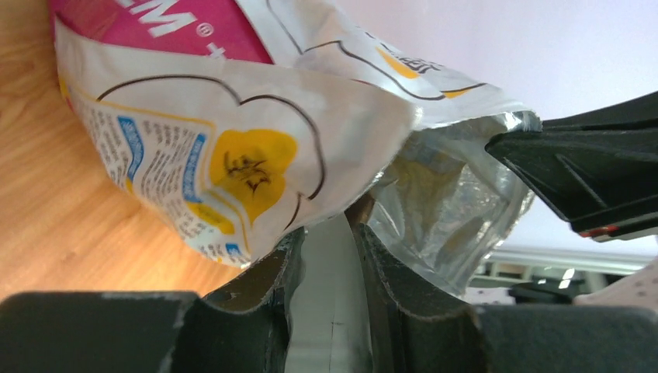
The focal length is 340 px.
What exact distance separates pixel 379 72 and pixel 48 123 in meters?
0.234

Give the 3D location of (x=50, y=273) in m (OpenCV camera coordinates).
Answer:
(-0.199, 0.058, 0.232)

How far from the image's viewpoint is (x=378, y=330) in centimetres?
8.0

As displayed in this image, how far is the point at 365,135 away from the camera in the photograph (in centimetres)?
11.2

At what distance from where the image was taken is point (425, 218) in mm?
255

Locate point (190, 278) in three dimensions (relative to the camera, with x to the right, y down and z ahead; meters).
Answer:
(-0.155, 0.095, 0.357)

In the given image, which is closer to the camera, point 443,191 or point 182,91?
point 182,91

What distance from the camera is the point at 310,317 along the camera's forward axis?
9.6 centimetres

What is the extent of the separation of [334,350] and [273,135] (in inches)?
2.97

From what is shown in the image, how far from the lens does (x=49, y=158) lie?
0.751 feet

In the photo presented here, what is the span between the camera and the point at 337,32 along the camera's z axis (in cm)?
15.2

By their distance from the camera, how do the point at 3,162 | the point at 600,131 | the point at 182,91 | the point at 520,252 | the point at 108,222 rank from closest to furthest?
the point at 182,91
the point at 600,131
the point at 3,162
the point at 108,222
the point at 520,252

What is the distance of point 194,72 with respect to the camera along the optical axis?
138mm

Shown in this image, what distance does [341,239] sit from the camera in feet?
0.440

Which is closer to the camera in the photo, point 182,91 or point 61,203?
point 182,91

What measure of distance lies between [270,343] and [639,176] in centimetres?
22.5

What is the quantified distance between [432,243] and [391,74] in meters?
0.154
